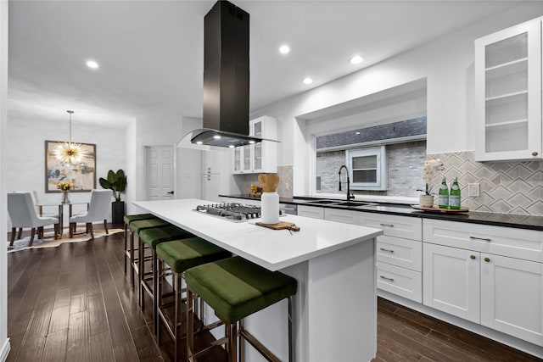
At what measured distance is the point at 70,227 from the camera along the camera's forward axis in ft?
15.7

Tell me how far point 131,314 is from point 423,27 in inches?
148

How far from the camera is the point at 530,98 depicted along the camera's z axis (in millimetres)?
1789

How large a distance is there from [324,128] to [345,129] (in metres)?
0.38

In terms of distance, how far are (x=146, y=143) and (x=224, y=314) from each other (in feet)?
18.6

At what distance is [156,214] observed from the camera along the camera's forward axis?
2127 millimetres

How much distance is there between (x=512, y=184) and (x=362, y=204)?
1314mm

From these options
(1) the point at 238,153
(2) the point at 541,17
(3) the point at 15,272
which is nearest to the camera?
(2) the point at 541,17

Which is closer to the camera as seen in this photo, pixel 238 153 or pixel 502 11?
pixel 502 11

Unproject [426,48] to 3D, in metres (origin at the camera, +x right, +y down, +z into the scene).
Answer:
(1.63, -1.39, 2.52)

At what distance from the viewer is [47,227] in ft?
18.9

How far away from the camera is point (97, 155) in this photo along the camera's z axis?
21.0 ft

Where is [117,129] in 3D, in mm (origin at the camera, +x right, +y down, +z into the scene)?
(-4267, -1434, 6652)

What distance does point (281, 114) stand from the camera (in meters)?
4.31

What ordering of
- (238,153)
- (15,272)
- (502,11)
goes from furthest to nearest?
(238,153) → (15,272) → (502,11)

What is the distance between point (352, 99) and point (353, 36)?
2.95 feet

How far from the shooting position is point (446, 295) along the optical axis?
193 centimetres

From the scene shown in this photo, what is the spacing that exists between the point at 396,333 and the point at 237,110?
7.21 ft

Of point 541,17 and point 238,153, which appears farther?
point 238,153

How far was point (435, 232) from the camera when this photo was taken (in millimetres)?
1980

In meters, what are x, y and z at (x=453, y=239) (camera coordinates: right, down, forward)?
(1.43, 0.46, 1.89)

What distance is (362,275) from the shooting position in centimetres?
136

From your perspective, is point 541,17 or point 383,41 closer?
point 541,17
